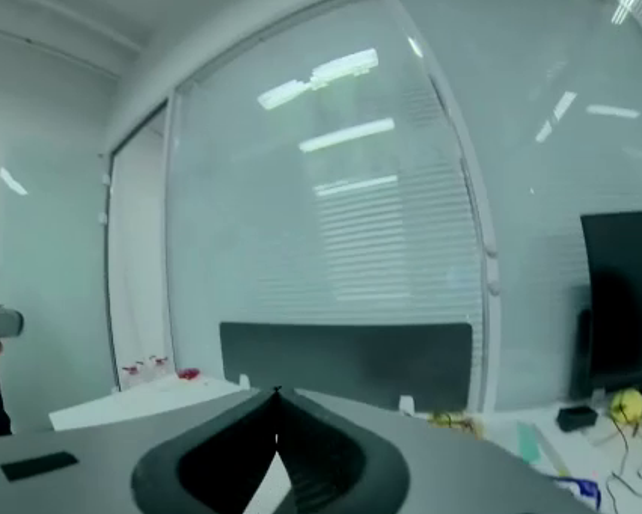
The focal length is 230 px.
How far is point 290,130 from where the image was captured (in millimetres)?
771

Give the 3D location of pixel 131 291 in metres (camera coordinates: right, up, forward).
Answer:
(-1.641, -0.286, 1.557)

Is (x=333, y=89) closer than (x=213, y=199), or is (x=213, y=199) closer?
(x=333, y=89)

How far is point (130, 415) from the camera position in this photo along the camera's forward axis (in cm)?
42.4

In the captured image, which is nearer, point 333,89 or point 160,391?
point 160,391

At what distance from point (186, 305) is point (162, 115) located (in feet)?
4.282

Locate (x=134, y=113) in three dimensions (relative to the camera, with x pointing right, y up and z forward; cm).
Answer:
(-129.0, 108.6, 117.5)

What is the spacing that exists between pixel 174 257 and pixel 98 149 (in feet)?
4.619

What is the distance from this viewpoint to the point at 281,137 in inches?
30.82

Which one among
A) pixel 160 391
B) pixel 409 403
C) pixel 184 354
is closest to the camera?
pixel 409 403

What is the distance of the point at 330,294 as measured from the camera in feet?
2.221

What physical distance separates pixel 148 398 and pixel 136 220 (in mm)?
1743

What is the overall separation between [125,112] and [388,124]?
195.1 centimetres

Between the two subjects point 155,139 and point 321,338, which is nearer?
point 321,338

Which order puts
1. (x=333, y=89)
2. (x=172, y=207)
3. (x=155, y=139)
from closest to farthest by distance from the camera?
(x=333, y=89)
(x=172, y=207)
(x=155, y=139)

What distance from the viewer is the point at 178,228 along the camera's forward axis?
93.3cm

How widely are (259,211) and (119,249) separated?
155.4cm

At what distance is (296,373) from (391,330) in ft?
1.021

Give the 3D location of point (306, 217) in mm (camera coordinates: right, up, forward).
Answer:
(-44, 126, 726)

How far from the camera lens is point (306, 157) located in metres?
0.742

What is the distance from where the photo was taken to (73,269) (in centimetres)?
103.1

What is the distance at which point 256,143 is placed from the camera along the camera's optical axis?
817mm

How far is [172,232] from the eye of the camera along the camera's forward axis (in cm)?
94.6
